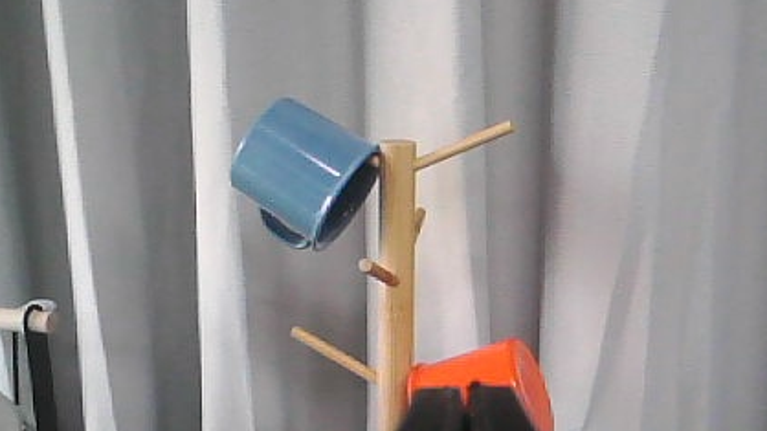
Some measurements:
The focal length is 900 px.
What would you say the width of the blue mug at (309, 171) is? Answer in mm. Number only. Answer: 79
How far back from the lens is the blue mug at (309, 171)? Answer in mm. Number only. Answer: 537
